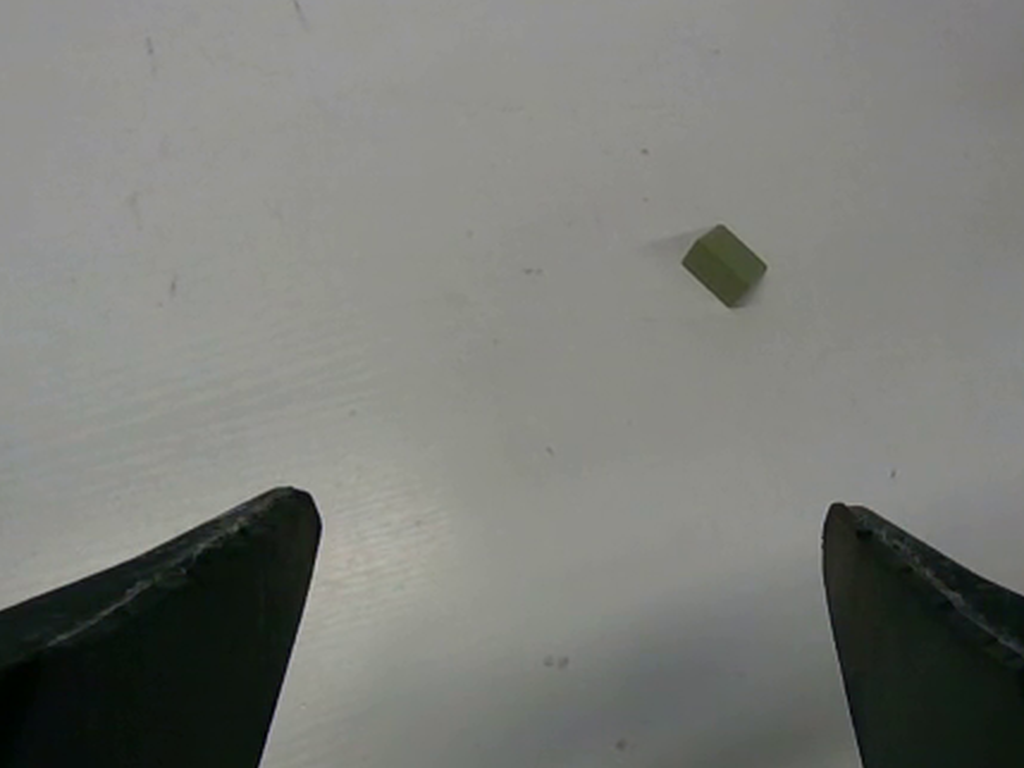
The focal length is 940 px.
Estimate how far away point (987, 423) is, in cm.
41.6
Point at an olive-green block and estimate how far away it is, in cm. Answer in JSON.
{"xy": [722, 261], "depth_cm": 39.8}
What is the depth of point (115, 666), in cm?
9.1
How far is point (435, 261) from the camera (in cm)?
38.8
